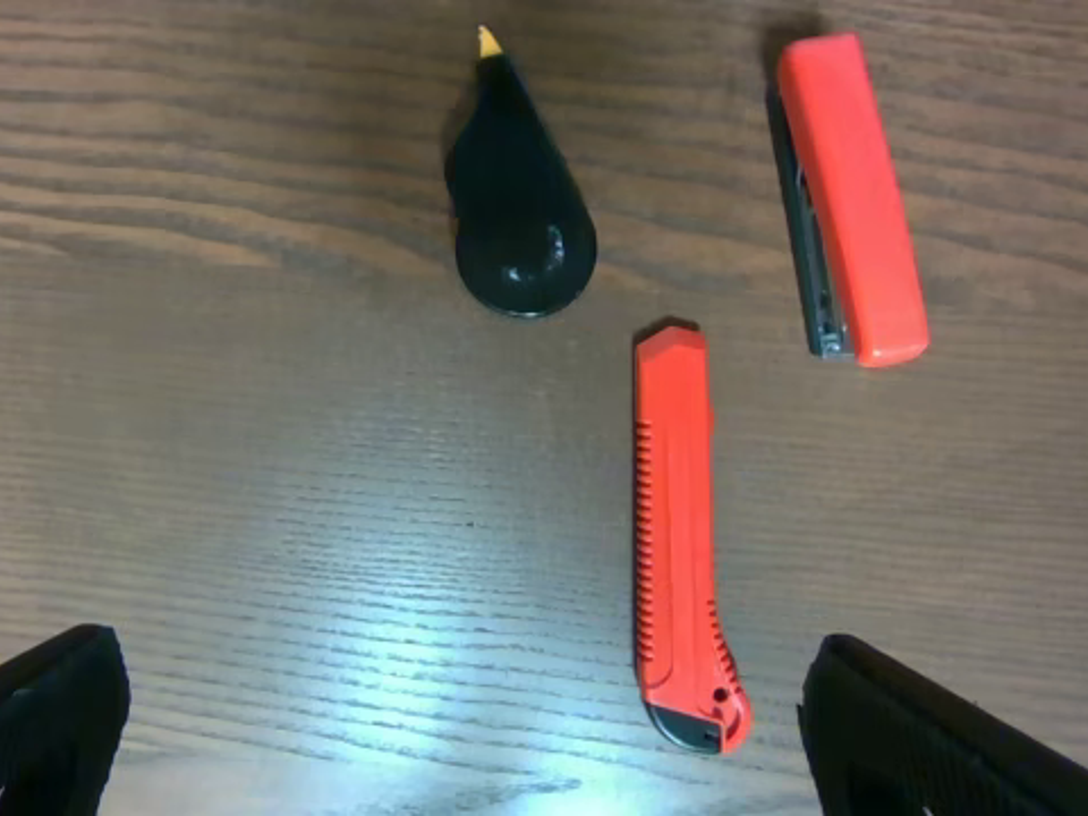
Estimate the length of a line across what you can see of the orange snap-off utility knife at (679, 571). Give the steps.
Physical span ≈ 14.5 cm
Opposite edges: (650, 336), (702, 750)
Span in pixels = √((702 - 650)² + (750 - 336)²) = 417 px
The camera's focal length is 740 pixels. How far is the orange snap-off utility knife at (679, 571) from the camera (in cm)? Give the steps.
Distance from the camera = focal length · physical span / span in pixels = 740 · 14.5 / 417 = 25.7 cm
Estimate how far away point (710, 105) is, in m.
0.254
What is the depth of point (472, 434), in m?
0.264
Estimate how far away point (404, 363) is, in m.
0.263
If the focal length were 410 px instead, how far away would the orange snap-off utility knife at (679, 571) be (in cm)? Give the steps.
Distance from the camera = focal length · physical span / span in pixels = 410 · 14.5 / 417 = 14.3 cm
